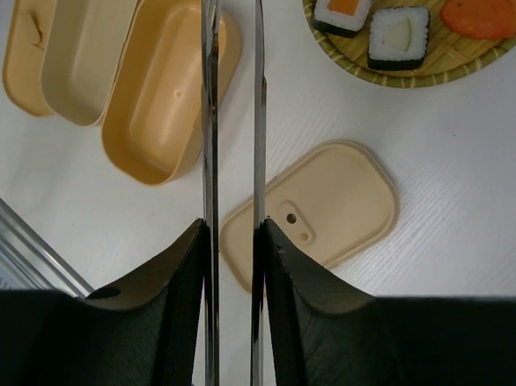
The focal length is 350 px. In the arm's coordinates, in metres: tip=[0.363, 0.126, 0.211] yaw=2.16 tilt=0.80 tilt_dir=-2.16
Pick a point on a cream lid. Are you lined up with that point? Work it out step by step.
Cream lid: at (330, 206)
Where the gripper would land, going straight down: (309, 172)
Error right in the image ≈ 0.021 m
Error up in the image ≈ -0.031 m
Image right, in the arm's axes = (cos(yaw), sin(yaw)) = (cos(2.16), sin(2.16)) = (-0.556, 0.831)
Image up, in the arm's axes = (-sin(yaw), cos(yaw)) = (-0.831, -0.556)
Move = error right * image right + error up * image up = 0.021 * (-0.556, 0.831) + (-0.031) * (-0.831, -0.556) = (0.014, 0.035) m
Target = tip + move = (0.363, 0.126) + (0.014, 0.035) = (0.377, 0.161) m
Length of the move = sqrt(0.014^2 + 0.035^2) = 0.038 m
Lined up (within 0.02 m)? 0.038 >= 0.02, so no
